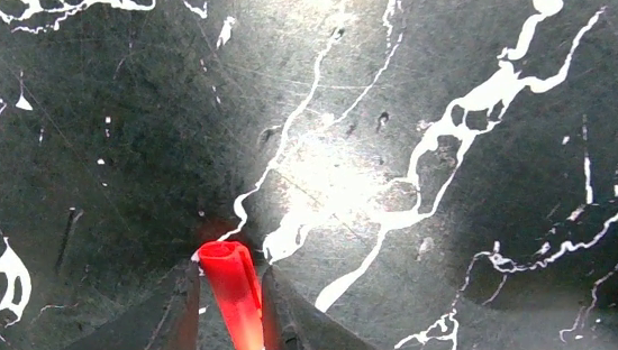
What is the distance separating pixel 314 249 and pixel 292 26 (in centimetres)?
6.8

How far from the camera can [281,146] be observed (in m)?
0.141

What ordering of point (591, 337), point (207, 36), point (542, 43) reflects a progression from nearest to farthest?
point (207, 36) → point (542, 43) → point (591, 337)

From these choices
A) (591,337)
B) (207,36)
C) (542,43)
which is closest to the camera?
(207,36)

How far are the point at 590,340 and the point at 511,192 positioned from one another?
0.266 feet

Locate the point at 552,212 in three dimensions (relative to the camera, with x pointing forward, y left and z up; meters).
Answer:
(0.171, -0.078, -0.013)

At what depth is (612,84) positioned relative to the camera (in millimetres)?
157

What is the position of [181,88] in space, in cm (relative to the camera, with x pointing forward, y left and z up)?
(12.9, 3.4, 2.3)

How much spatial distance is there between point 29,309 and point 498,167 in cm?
15.5

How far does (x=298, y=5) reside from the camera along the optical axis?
0.420ft

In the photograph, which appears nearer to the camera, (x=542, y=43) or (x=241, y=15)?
(x=241, y=15)

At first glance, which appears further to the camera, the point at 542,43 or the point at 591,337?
the point at 591,337

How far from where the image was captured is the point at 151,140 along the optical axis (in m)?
0.132

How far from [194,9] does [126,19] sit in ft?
0.057

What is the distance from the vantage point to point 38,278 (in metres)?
0.139

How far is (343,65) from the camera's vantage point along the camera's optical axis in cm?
13.6

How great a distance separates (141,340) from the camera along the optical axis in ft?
0.265

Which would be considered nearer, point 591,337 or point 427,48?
point 427,48

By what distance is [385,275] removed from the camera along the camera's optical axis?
0.546 feet

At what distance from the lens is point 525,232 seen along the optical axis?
0.172 m

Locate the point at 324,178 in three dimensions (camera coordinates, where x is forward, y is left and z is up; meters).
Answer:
(0.148, -0.004, -0.001)

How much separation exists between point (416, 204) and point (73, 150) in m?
0.104
